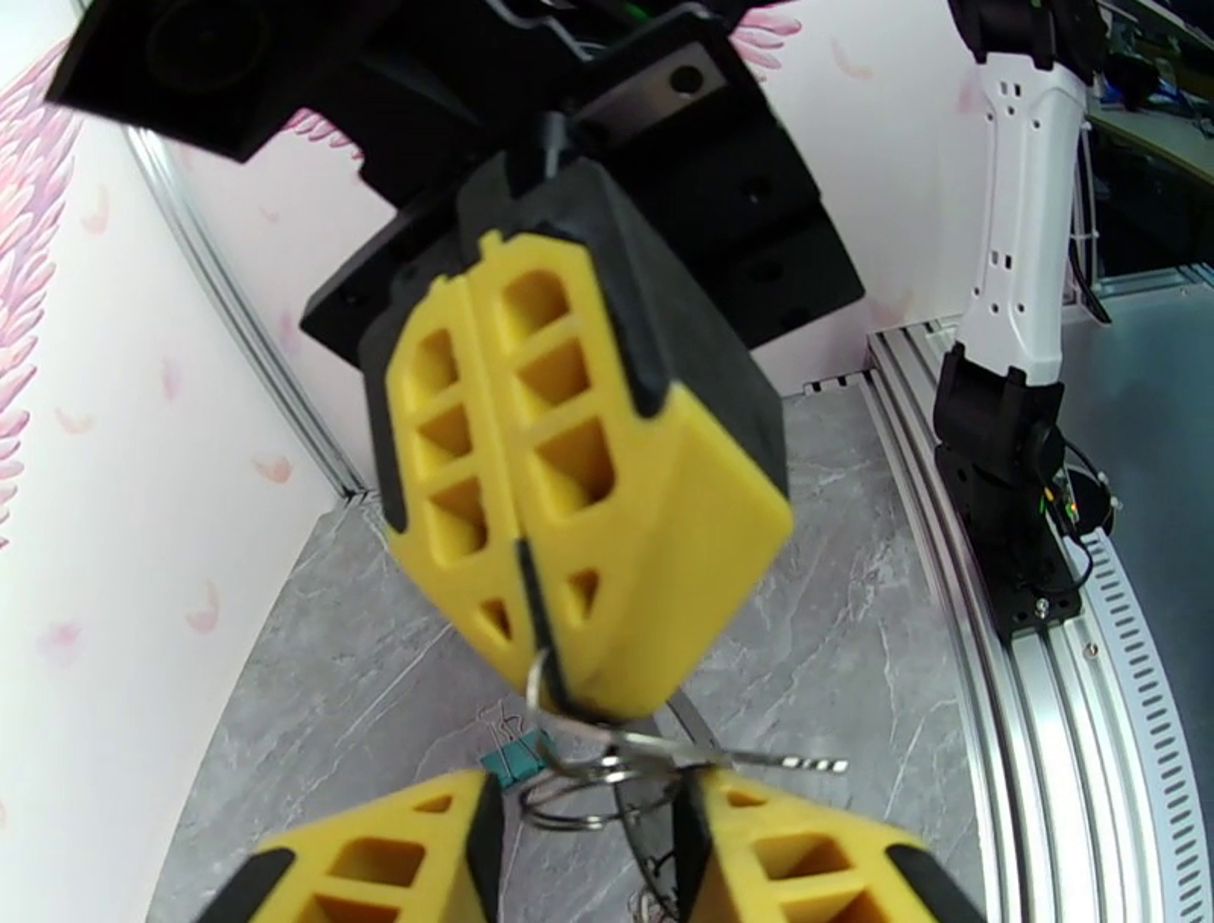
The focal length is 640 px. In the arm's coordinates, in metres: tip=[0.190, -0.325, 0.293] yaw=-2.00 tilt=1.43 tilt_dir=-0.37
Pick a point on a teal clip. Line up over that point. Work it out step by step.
Teal clip: pixel (510, 755)
Where the gripper would land: (609, 787)
Error right in the picture ≈ -0.173 m
Error up in the picture ≈ 0.177 m
Picture right, in the arm's axes = (cos(yaw), sin(yaw)) = (cos(-2.00), sin(-2.00)) = (-0.416, -0.909)
Picture up, in the arm's axes = (-sin(yaw), cos(yaw)) = (0.909, -0.416)
Move = error right × picture right + error up × picture up = -0.173 × (-0.416, -0.909) + 0.177 × (0.909, -0.416) = (0.233, 0.084) m
Target = tip + move = (0.190, -0.325) + (0.233, 0.084) = (0.423, -0.241) m
Length of the move = √(0.233² + 0.084²) = 0.248 m
Lined up before the move (within 0.02 m)? 0.248 ≥ 0.02, so no
